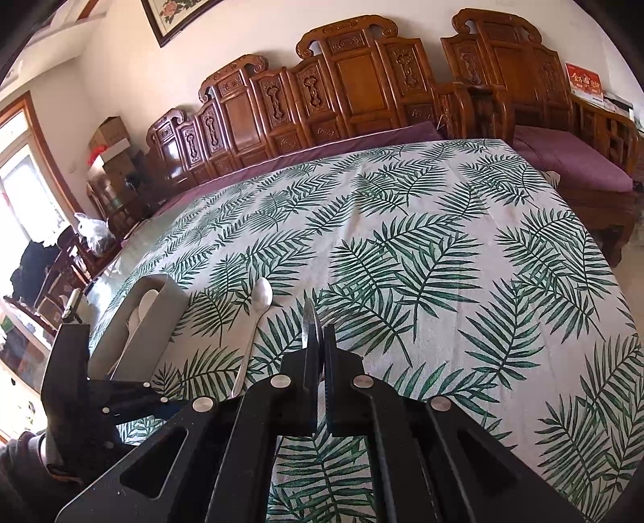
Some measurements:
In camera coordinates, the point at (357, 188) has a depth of 0.418m.
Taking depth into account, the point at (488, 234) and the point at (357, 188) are 0.242m apart.
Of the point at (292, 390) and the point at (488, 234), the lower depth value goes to the point at (292, 390).
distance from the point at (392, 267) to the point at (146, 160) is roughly 2.239m
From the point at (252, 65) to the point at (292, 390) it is 1.540m.
